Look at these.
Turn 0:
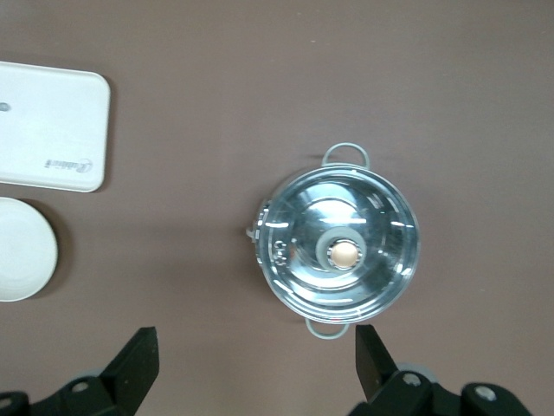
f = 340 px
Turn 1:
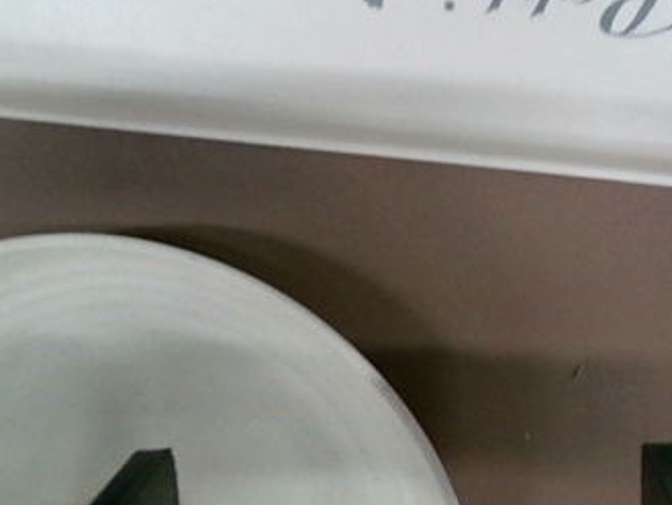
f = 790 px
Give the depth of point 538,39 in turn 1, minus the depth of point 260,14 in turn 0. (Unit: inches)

-16.1 in

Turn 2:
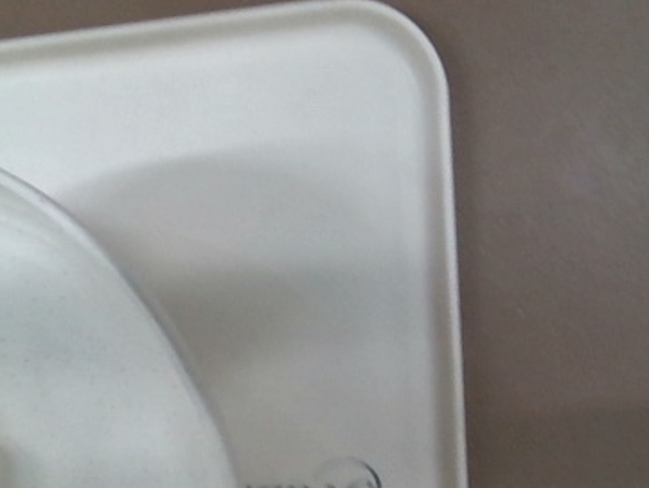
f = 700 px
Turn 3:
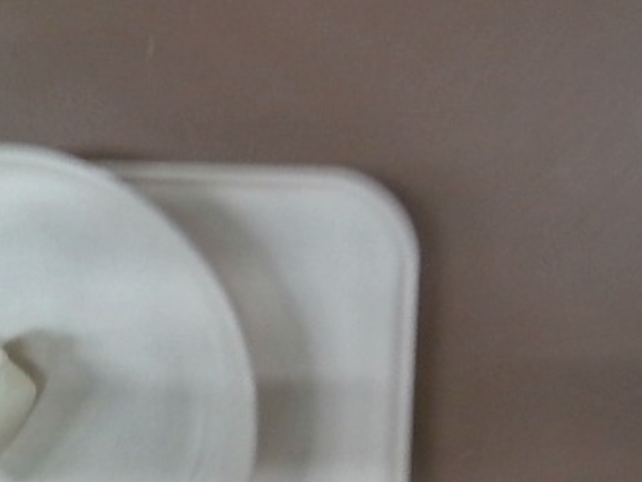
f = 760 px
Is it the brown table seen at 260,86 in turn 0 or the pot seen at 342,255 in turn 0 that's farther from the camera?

The brown table

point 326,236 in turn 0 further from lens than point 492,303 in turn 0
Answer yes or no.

No

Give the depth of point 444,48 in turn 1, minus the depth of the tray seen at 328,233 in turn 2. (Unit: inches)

-1.8 in

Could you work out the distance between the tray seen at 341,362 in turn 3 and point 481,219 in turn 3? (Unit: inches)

About 3.0 in

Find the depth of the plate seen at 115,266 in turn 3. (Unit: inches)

About 12.2 in

